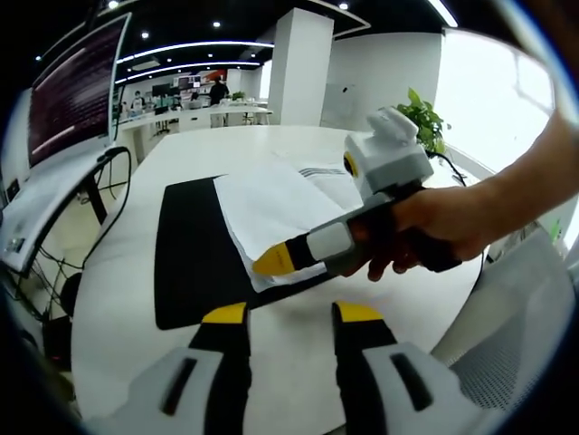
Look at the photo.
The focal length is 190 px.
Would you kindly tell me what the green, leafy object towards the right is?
It is a plant.
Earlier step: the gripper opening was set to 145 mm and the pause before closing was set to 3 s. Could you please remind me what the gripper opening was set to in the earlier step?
The gripper opening was set to 145 mm.
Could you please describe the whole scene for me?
A hand reaches in from the right, holding a grey and black device with a yellow tip over white paper and a black mat on a white table. Two more yellow-tipped gripper fingers show at the bottom edge. Behind the table is a bright office with a white pillar, a large window, a screen on the left and people in the distance.
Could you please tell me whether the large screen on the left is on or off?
It appears to be on.
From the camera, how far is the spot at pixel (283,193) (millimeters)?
Estimated at 351 millimetres.
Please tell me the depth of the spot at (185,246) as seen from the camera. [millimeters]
I'd say 226 millimetres.
